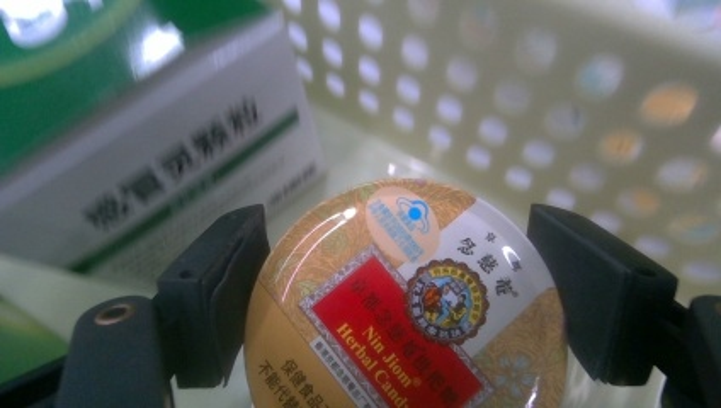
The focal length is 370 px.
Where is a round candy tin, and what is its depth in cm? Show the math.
Position in the image: (400, 313)
Edges: (254, 293), (556, 293)
Size in the image = 556 - 254 = 302 px
Physical size ≈ 6.0 cm
Depth = focal length * physical size / size in the image = 370 * 6.0 / 302 = 7.4 cm
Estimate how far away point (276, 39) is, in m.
0.082
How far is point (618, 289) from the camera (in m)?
0.066
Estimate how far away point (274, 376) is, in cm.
7.0
